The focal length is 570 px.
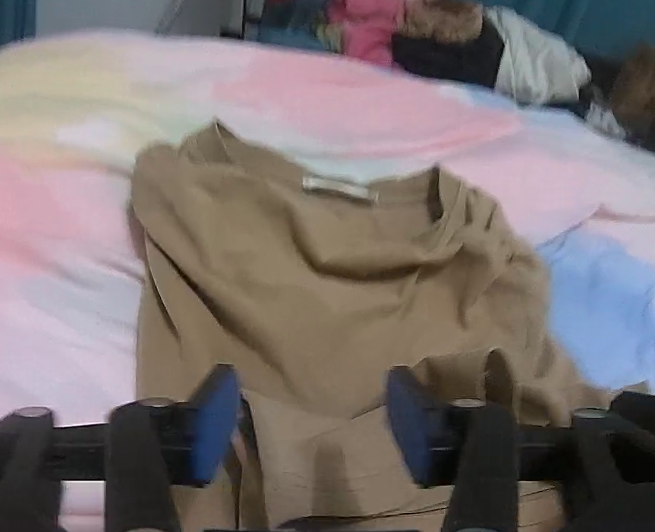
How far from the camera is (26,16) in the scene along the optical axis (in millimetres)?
1425

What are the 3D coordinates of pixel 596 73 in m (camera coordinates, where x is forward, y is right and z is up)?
(1.736, 0.947, 0.661)

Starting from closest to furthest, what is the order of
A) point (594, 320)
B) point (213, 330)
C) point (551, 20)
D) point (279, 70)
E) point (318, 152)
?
1. point (213, 330)
2. point (594, 320)
3. point (318, 152)
4. point (279, 70)
5. point (551, 20)

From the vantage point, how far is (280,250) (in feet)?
1.12

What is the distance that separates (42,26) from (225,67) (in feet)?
4.36

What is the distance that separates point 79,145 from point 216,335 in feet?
0.69

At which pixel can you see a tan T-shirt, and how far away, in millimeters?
(308, 276), 332 millimeters

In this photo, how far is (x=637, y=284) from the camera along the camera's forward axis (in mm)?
488

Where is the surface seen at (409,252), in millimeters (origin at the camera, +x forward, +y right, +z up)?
(345, 50, 8)

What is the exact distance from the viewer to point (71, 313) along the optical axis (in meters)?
0.28

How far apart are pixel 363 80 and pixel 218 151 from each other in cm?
29.8

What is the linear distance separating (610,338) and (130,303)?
350mm

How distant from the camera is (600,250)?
51.5 centimetres

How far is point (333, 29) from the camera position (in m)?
1.37

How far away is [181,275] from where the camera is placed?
0.31 metres

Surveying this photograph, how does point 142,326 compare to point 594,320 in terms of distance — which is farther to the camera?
point 594,320

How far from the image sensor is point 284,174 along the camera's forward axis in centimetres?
41.6
